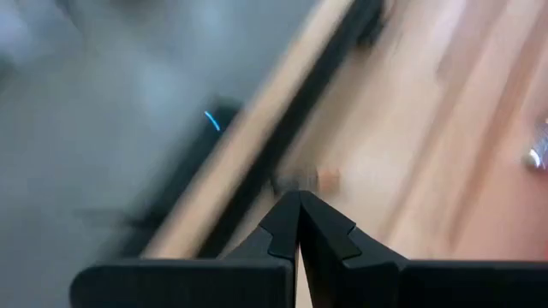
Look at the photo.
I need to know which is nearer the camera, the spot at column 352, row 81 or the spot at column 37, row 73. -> The spot at column 352, row 81.
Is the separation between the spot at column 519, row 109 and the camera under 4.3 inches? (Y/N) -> N.
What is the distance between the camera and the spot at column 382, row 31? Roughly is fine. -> 9 inches.
